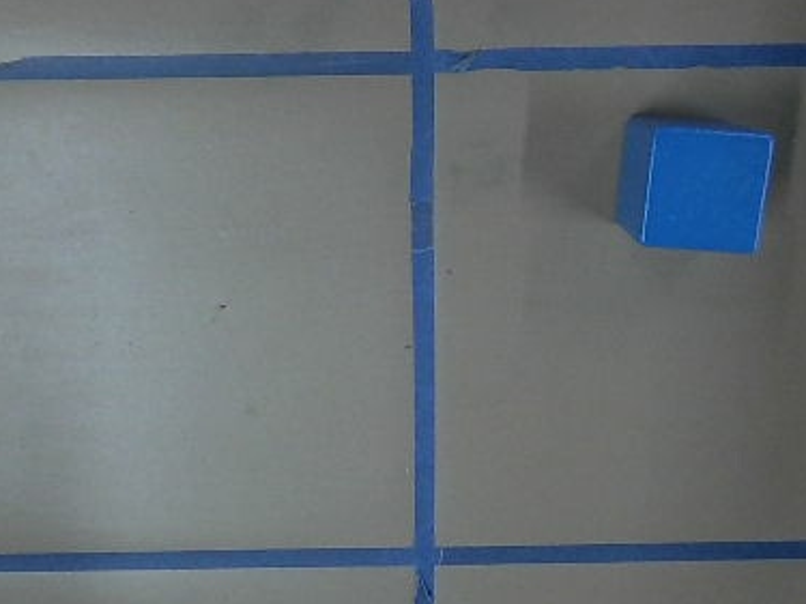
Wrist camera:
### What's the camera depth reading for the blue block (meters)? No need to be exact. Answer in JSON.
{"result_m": 0.40}

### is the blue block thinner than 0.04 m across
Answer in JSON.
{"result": false}

